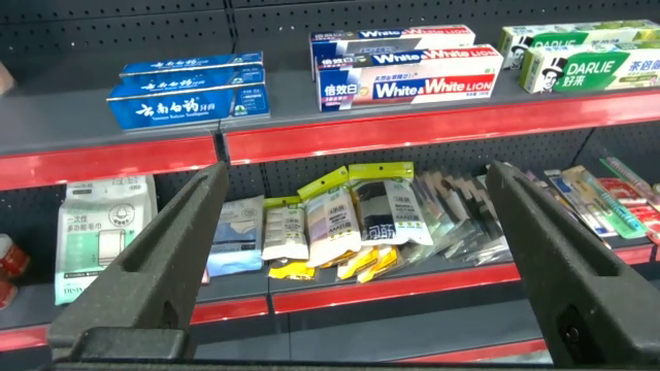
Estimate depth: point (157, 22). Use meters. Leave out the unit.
0.578
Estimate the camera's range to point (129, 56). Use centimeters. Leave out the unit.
57.8
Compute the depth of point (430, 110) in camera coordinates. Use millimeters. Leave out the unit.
421
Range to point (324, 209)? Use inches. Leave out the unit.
29.8
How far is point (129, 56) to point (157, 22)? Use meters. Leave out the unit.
0.074
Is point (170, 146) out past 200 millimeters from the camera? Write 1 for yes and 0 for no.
1
